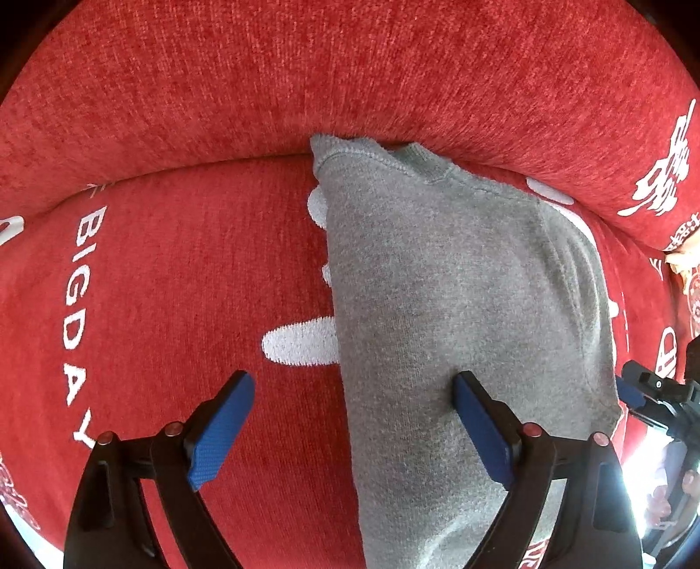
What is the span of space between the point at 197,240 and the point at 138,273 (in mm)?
49

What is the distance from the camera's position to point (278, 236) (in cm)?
15.8

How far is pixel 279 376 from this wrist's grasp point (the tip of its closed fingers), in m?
0.040

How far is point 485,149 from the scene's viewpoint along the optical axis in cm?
14.8

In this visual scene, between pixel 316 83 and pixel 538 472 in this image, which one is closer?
pixel 538 472

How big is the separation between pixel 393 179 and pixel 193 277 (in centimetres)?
13.1

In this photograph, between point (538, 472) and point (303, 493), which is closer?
point (538, 472)

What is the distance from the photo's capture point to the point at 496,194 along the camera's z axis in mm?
163

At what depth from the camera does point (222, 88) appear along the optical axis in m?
0.085

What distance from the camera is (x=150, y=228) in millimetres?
145

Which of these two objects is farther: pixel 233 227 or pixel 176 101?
pixel 233 227

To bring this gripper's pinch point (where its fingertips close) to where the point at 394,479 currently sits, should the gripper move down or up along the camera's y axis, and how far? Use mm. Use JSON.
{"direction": "down", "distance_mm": 43}

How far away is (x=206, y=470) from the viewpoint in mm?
65

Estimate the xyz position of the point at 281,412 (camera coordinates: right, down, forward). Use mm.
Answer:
(-38, 61, 133)

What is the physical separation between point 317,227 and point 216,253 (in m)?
0.065

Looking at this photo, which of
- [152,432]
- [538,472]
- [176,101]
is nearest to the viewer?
[538,472]

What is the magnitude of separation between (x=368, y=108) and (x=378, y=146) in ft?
0.095

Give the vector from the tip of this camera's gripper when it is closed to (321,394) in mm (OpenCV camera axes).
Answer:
(-16, 17, 8)

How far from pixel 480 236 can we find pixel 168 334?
19.4 cm

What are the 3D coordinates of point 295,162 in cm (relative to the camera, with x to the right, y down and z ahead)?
(-3.9, -9.5, 17.0)

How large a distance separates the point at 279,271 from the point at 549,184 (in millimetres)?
269

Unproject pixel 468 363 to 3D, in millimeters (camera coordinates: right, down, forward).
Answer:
(57, 32, 120)

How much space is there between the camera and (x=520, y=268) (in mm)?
150

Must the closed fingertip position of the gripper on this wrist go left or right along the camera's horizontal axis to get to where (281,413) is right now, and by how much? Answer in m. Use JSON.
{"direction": "left", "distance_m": 0.037}

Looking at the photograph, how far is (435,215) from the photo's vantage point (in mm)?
139

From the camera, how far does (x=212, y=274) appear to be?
14.6 centimetres

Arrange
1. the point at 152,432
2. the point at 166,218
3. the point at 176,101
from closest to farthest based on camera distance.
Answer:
the point at 176,101, the point at 152,432, the point at 166,218
